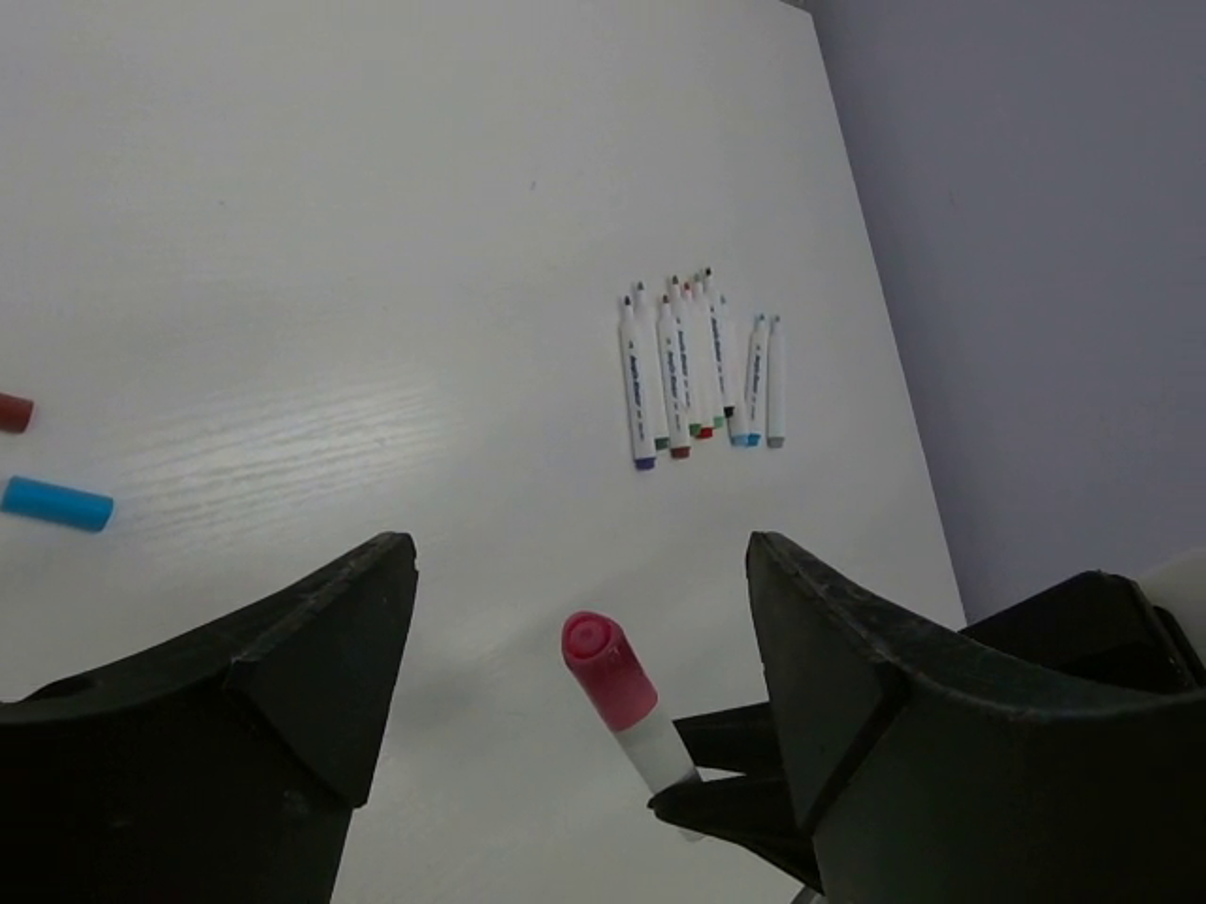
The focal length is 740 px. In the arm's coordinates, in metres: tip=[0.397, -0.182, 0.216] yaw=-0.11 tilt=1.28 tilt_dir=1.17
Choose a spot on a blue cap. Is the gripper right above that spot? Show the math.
Blue cap: at (27, 498)
Spot straight below the gripper: (248, 604)
Offset right in the picture ≈ -0.077 m
Offset up in the picture ≈ 0.031 m
Picture right, in the arm's axes = (cos(yaw), sin(yaw)) = (cos(-0.11), sin(-0.11)) = (0.994, -0.110)
Picture up, in the arm's axes = (-sin(yaw), cos(yaw)) = (0.110, 0.994)
Move = offset right * picture right + offset up * picture up = -0.077 * (0.994, -0.110) + 0.031 * (0.110, 0.994) = (-0.073, 0.039) m
Goal = tip + move = (0.397, -0.182) + (-0.073, 0.039) = (0.324, -0.143) m
Length of the move = sqrt((-0.073)^2 + 0.039^2) = 0.083 m
Lined up (within 0.02 m)? 0.083 >= 0.02, so no
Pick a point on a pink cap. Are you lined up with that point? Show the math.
Pink cap: at (596, 650)
Spot straight below the gripper: (248, 604)
Offset right in the picture ≈ -0.001 m
Offset up in the picture ≈ -0.021 m
Picture right, in the arm's axes = (cos(yaw), sin(yaw)) = (cos(-0.11), sin(-0.11)) = (0.994, -0.110)
Picture up, in the arm's axes = (-sin(yaw), cos(yaw)) = (0.110, 0.994)
Move = offset right * picture right + offset up * picture up = -0.001 * (0.994, -0.110) + (-0.021) * (0.110, 0.994) = (-0.003, -0.021) m
Goal = tip + move = (0.397, -0.182) + (-0.003, -0.021) = (0.394, -0.203) m
Length of the move = sqrt((-0.003)^2 + (-0.021)^2) = 0.021 m
Lined up (within 0.02 m)? 0.021 >= 0.02, so no
